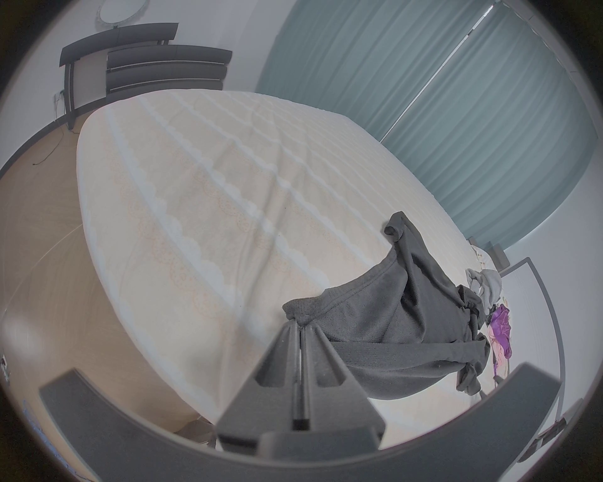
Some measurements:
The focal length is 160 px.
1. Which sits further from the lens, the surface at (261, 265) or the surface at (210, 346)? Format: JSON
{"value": "surface at (261, 265)"}
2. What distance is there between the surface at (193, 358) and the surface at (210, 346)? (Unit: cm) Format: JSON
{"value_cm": 1.5}
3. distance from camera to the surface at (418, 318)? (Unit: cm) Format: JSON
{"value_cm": 16.6}
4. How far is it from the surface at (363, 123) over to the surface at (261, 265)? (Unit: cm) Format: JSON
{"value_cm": 166.0}
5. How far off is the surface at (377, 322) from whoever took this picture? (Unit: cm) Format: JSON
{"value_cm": 14.5}
